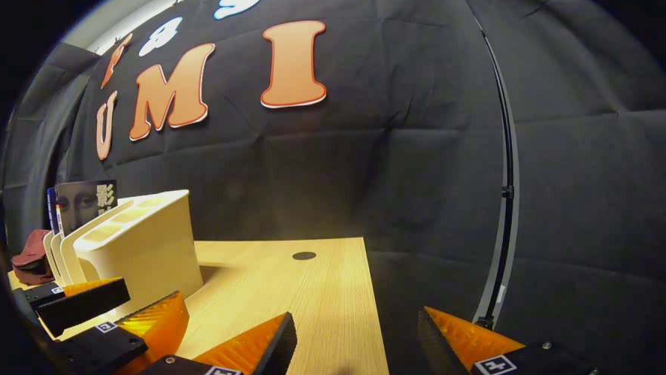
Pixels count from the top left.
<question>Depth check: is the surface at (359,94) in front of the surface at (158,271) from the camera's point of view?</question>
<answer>no</answer>
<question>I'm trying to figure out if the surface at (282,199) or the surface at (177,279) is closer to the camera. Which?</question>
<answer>The surface at (177,279) is in front.</answer>
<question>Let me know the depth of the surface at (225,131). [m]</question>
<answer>0.573 m or so.</answer>
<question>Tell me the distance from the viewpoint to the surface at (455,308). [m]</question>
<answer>The camera is 0.611 m from the surface at (455,308).</answer>
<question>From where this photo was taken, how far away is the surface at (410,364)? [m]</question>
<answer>About 0.656 m.</answer>
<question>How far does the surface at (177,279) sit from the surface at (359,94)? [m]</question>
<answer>My estimate is 0.569 m.</answer>
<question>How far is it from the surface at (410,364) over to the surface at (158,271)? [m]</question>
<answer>Around 0.905 m.</answer>
